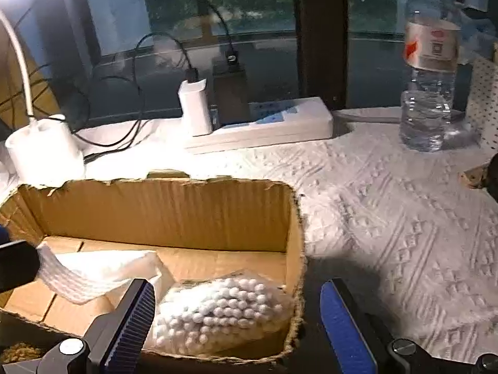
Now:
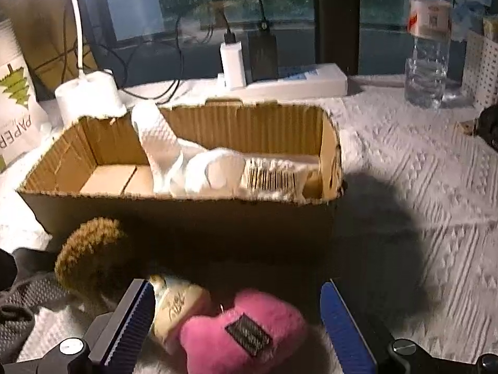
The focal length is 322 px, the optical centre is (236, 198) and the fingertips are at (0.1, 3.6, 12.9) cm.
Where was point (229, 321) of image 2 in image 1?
out of view
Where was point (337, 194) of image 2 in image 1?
[290, 348]
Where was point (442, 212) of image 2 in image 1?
[435, 308]
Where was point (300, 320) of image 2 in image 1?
out of view
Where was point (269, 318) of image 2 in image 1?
out of view
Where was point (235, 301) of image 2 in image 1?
out of view
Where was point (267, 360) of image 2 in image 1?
out of view
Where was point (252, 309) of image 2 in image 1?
out of view
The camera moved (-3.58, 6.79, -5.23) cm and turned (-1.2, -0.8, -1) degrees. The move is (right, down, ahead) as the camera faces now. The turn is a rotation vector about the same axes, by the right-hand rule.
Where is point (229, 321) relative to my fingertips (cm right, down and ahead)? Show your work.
Match in image 1: out of view, so can't triangulate
Depth ≈ 17.3 cm
Right of the camera ≈ -0.4 cm
Down from the camera ≈ 7.0 cm
From the fingertips = (right, down, depth) - fingertips = (-0.4, 7.0, 17.3) - (0.1, 3.6, 12.9) = (-0.5, 3.4, 4.4) cm
Between the fingers? no
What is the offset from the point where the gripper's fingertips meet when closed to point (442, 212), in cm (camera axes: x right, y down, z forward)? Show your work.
Match in image 1: (435, 308)
Lens distortion: too large to triangulate
Depth ≈ 24.6 cm
Right of the camera ≈ 18.4 cm
Down from the camera ≈ 1.2 cm
From the fingertips = (right, down, depth) - fingertips = (18.4, 1.2, 24.6) - (0.1, 3.6, 12.9) = (18.3, -2.4, 11.7) cm
Between the fingers? no
